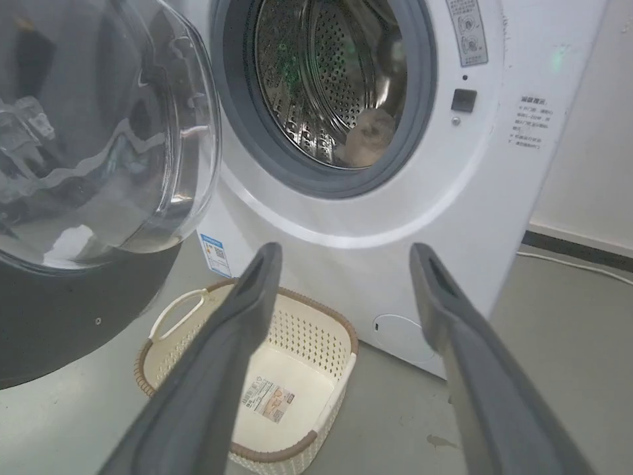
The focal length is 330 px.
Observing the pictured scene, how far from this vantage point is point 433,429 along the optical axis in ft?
1.690

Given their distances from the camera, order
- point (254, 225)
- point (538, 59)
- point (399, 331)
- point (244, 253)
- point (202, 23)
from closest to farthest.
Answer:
point (538, 59) → point (202, 23) → point (399, 331) → point (254, 225) → point (244, 253)

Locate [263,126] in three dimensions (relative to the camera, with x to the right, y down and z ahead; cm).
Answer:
(-9.1, -19.1, 55.9)

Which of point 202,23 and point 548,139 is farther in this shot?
point 202,23

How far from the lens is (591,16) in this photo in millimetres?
228

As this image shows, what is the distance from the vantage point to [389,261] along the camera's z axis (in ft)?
1.559

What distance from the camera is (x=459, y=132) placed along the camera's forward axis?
1.135 feet

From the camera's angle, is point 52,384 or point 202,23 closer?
point 202,23

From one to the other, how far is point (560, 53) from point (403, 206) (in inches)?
9.11

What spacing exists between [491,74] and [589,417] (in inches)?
23.13

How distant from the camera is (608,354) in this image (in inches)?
23.27

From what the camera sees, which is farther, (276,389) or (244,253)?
(244,253)

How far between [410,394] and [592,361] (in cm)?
37.6

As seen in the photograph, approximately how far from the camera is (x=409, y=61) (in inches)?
13.13

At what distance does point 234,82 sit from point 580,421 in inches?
31.37

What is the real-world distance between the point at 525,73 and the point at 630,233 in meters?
0.748

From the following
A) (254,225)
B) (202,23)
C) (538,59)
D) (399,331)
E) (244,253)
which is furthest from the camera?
(244,253)

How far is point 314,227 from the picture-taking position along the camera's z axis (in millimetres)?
550

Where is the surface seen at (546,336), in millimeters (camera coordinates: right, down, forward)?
(482, 208, 638)

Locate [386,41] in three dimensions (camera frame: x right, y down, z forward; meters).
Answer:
(0.152, -0.427, 0.682)

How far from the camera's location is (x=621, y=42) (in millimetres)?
569

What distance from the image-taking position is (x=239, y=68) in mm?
507

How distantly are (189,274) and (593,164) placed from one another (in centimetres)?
101.9
